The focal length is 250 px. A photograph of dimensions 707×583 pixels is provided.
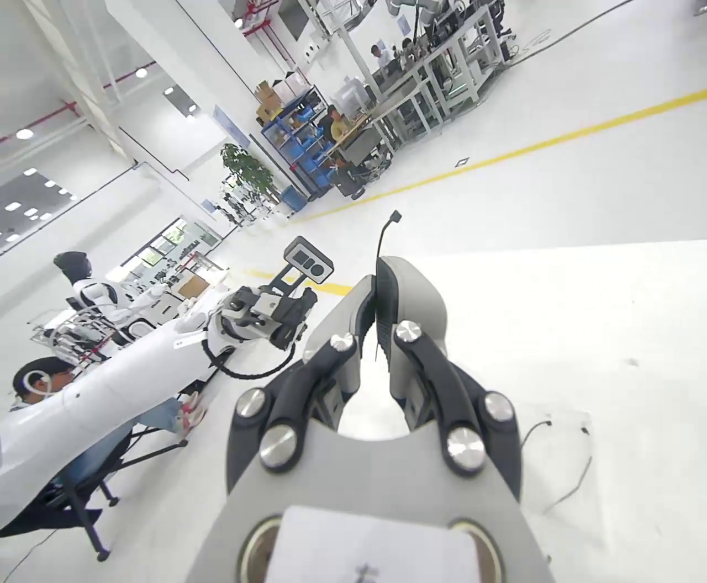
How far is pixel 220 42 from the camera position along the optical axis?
3981 millimetres

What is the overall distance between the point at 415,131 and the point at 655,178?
329.7 centimetres

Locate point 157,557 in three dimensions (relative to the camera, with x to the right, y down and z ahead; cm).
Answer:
(-116.8, 153.4, 130.2)

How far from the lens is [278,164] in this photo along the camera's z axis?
482.6 centimetres

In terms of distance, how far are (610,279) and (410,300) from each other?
395mm

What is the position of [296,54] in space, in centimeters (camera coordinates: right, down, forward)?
(-184.7, -519.0, 585.9)

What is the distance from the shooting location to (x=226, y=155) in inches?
191.14

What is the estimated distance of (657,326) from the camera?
274mm

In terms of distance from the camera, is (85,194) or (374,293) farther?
(85,194)

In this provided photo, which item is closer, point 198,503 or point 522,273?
point 522,273

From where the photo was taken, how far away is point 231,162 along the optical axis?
4.920 metres

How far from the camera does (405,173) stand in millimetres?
3182

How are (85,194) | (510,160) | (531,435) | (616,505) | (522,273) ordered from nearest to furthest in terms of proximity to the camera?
(616,505) < (531,435) < (522,273) < (510,160) < (85,194)

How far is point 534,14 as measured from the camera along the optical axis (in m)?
3.885

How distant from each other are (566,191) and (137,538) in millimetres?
3263

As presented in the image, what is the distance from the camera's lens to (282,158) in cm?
482.2

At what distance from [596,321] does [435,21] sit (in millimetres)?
4064
